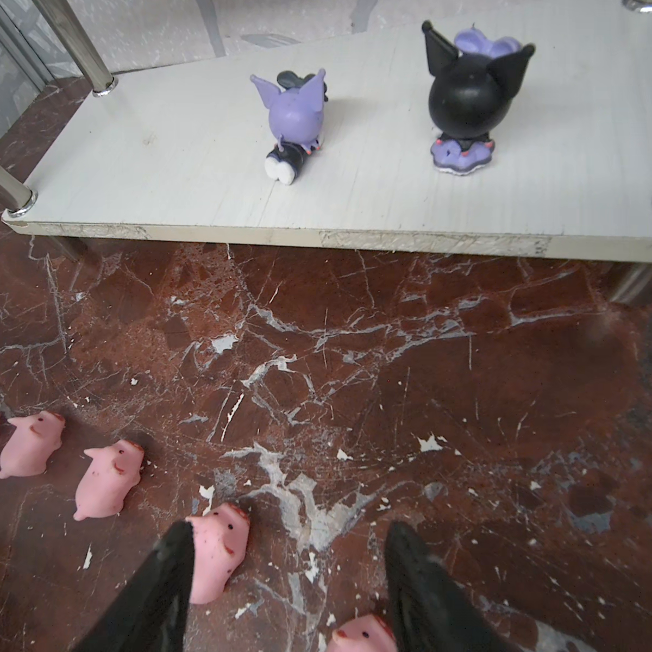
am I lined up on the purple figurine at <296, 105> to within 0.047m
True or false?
false
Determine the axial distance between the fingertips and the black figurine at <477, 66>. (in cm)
approximately 13.5cm
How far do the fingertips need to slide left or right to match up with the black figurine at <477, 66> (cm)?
8.5cm right
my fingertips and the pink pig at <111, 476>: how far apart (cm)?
approximately 17.8cm
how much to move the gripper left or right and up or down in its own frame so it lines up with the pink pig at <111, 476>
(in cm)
11.1cm left, 9.3cm down
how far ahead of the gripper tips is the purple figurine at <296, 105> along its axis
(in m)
approximately 0.196m
